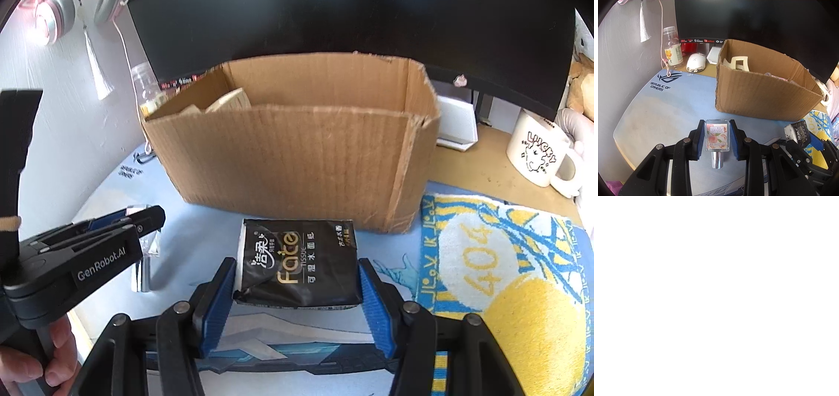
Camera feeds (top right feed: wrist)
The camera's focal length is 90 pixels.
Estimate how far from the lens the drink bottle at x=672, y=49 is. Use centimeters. About 23.6 cm.
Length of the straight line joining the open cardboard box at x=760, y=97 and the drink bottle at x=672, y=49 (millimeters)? About 275 mm.
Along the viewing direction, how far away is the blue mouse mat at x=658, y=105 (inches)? About 7.4 in.
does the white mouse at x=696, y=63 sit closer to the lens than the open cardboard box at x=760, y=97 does No.
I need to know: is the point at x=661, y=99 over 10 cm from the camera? Yes.
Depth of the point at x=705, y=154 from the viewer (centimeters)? About 13.4 cm.
